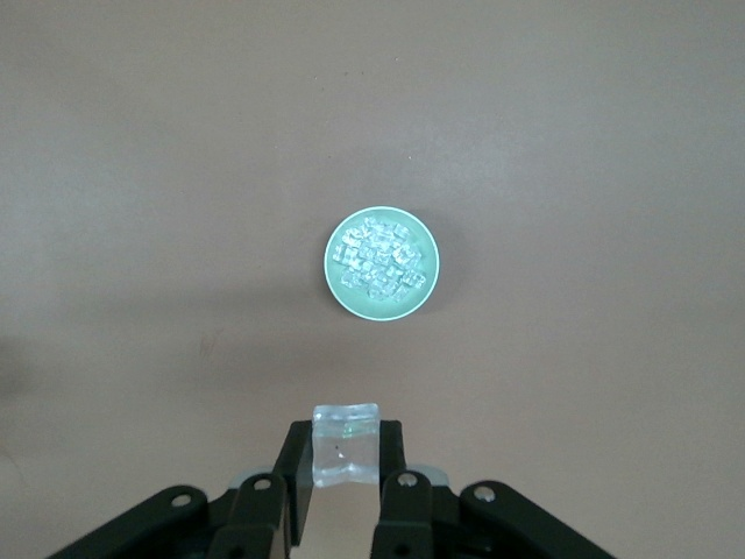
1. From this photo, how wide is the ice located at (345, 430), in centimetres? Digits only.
2.1
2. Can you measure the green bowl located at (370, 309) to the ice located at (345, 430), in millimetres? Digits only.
412
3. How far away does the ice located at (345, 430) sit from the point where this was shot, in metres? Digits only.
0.144
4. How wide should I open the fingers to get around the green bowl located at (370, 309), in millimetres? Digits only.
135
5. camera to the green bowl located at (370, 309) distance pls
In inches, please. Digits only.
21.9
